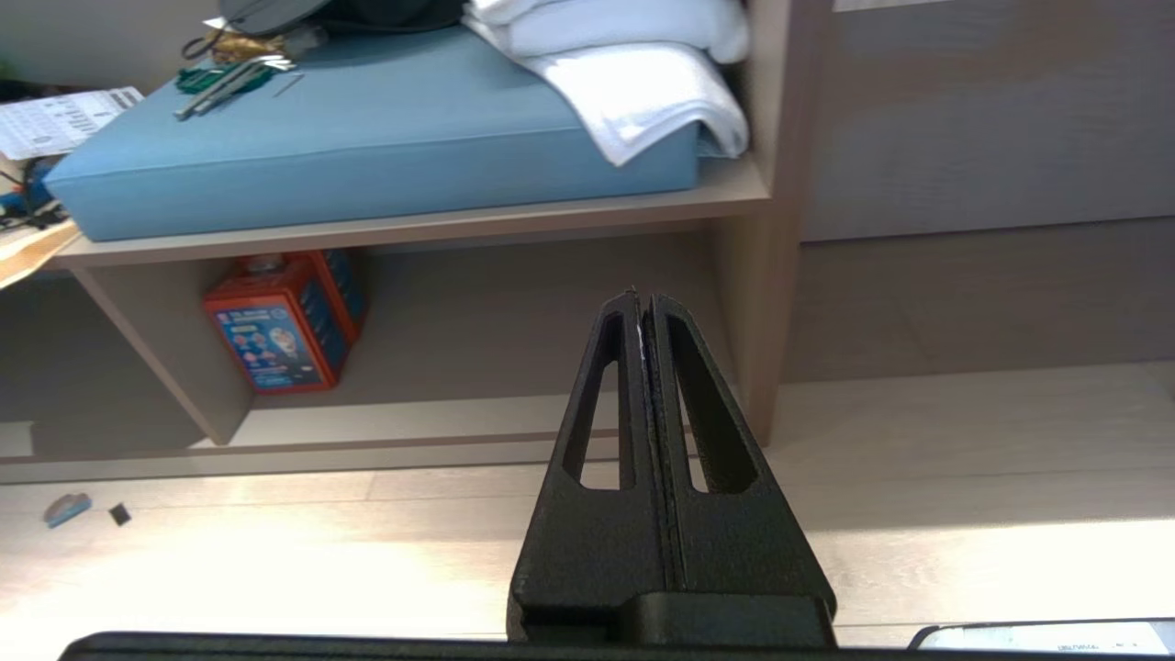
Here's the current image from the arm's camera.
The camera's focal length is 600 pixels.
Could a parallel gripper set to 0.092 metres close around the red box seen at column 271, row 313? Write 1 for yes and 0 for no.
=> 0
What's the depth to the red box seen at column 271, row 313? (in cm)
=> 86 centimetres
